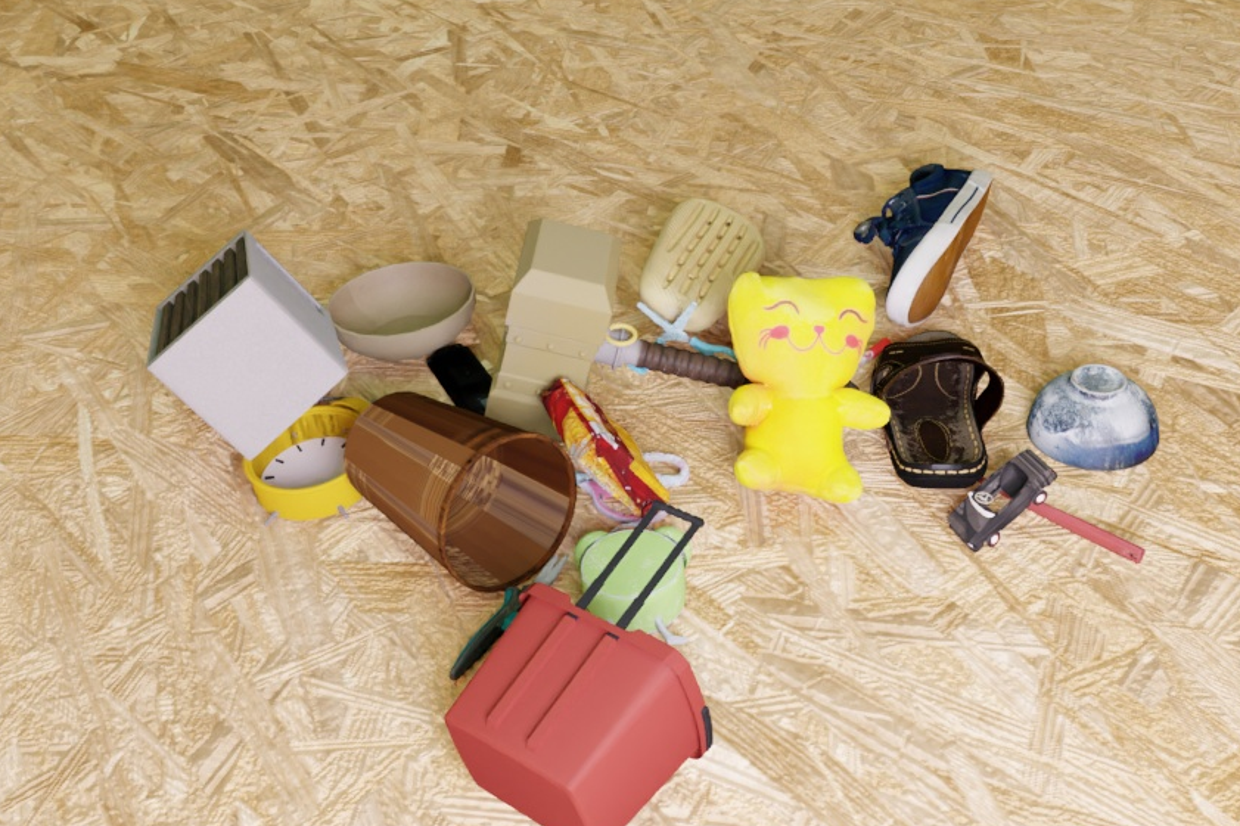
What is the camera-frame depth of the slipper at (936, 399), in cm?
119.4
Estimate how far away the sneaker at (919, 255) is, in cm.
142.4
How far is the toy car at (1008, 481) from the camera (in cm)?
109.0
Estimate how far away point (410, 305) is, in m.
1.366
